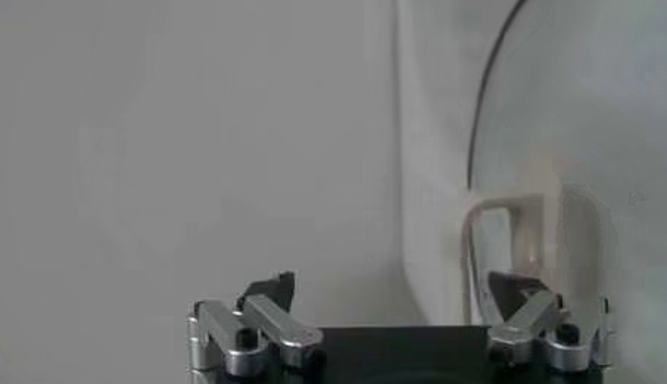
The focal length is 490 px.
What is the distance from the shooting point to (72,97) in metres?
0.530

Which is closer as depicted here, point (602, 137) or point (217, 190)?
point (602, 137)

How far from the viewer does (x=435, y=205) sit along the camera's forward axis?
47.1 centimetres

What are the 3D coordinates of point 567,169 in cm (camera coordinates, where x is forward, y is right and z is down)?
(25.7, 12.8, -1.2)

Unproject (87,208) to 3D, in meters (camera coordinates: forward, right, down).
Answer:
(0.567, -0.278, 0.018)

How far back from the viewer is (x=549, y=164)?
0.269m

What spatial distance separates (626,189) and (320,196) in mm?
422

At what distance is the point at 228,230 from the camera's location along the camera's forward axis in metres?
0.597

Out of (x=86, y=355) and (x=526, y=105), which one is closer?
(x=526, y=105)

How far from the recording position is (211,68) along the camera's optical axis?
0.538 m

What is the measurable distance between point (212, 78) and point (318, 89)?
11.8 cm

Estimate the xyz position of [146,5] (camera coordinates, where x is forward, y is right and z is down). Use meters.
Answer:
(0.510, -0.195, -0.196)

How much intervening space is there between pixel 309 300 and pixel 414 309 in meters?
0.144

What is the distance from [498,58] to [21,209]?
53.0 cm

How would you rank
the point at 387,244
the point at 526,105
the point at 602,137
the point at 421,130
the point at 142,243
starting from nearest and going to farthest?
1. the point at 602,137
2. the point at 526,105
3. the point at 421,130
4. the point at 142,243
5. the point at 387,244

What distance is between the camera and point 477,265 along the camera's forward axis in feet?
1.218

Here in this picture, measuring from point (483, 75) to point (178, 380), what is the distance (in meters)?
0.548

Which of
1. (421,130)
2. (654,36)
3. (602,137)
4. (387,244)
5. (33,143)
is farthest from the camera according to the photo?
(387,244)

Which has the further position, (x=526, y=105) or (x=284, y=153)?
(x=284, y=153)

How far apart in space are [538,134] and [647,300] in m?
0.109

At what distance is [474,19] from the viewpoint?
1.087 ft

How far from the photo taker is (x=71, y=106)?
532 mm

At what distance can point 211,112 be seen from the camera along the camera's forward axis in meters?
0.552
